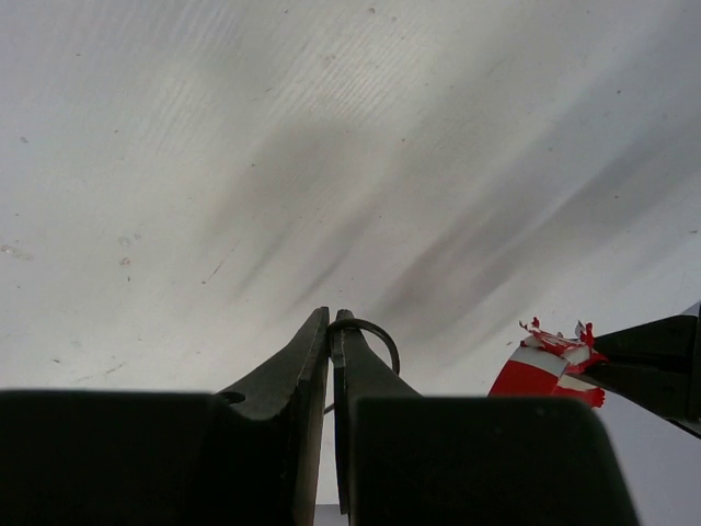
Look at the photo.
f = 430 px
Depth reading at the surface at 555,346?
Answer:
8.5 in
Depth reading at the red-and-white scrap at 544,372?
Answer:
8.1 in
Depth reading at the surface at 360,232?
Answer:
11.3 in
